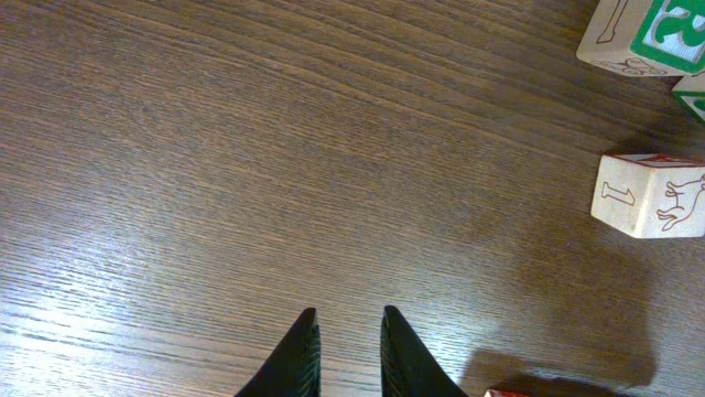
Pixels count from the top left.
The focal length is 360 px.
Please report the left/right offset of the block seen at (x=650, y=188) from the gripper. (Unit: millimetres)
120mm to the right
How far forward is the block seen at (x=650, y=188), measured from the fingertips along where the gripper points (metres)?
0.059m
